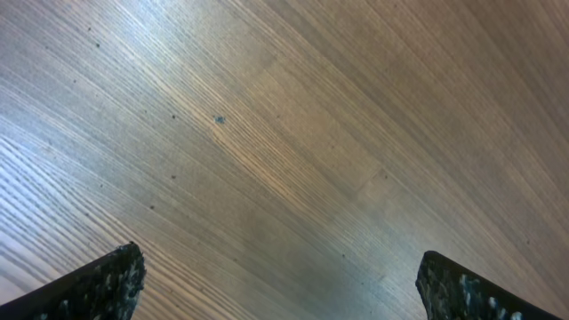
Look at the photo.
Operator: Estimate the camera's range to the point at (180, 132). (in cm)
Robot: 27.9
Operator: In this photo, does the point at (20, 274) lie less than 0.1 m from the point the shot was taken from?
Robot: Nope.
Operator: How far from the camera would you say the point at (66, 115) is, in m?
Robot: 0.259
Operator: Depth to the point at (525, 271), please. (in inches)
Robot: 15.2
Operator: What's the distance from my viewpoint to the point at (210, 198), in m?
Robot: 0.295
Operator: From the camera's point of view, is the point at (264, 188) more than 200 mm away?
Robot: Yep.
